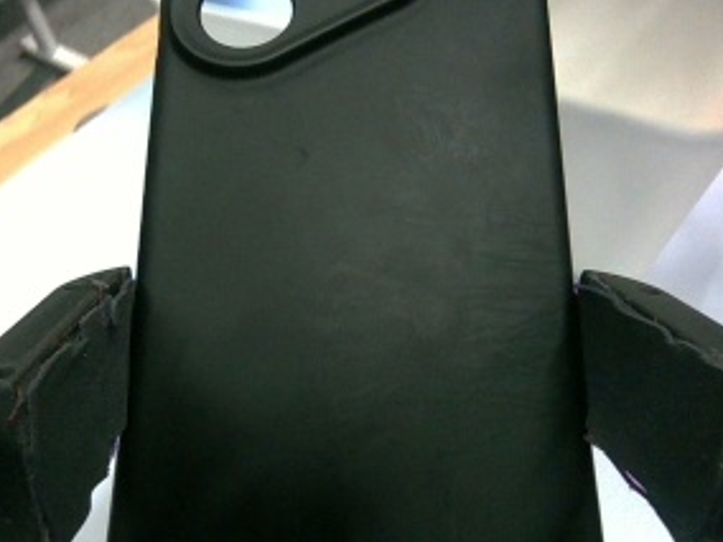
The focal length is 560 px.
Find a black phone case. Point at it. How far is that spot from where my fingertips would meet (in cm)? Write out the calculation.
Where the fingertips would meet: at (347, 319), depth ≈ 11.4 cm
Black phone case: at (355, 454), depth ≈ 8.3 cm
Forward = object depth − fingertip depth = 8.3 − 11.4 = -3.1 cm
Right of the fingertips ≈ -0.1 cm
Down from the fingertips ≈ 1.8 cm
Total distance = √(forward² + right² + down²) = √((-3.1)² + (-0.1)² + 1.8²) = 3.6 cm
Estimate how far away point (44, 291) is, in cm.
29.4
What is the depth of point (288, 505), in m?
0.082
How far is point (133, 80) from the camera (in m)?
0.445
